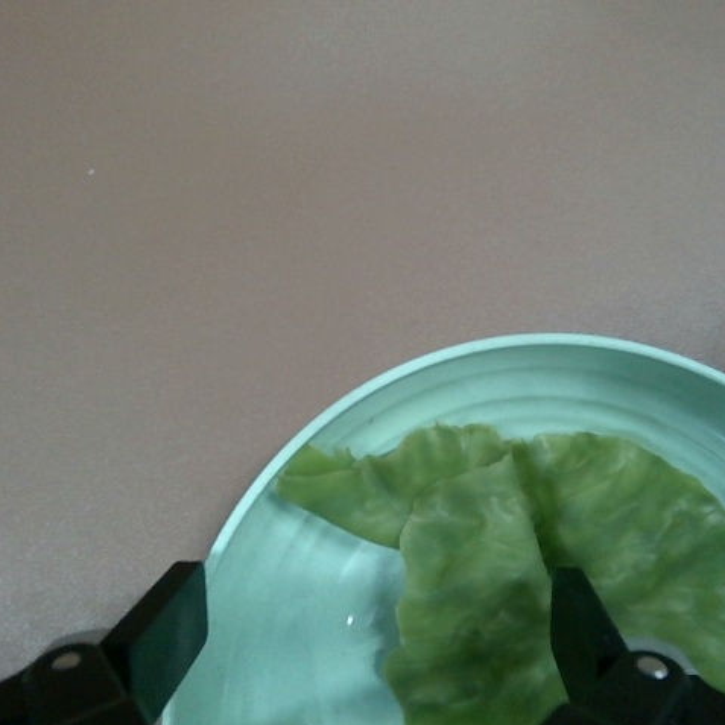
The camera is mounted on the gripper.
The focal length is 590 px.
Give me the in-plane correction for aiming the gripper at the wrinkly green lettuce leaf near [484, 512]. Use m. Just the number. Count right and down as positive.
(0.028, -0.025)
is the pale mint-green plate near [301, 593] left of the jaws
Reply YES or NO.
YES
How far from the camera would you say the wrinkly green lettuce leaf near [484, 512] is, in m? Just the number.
0.156
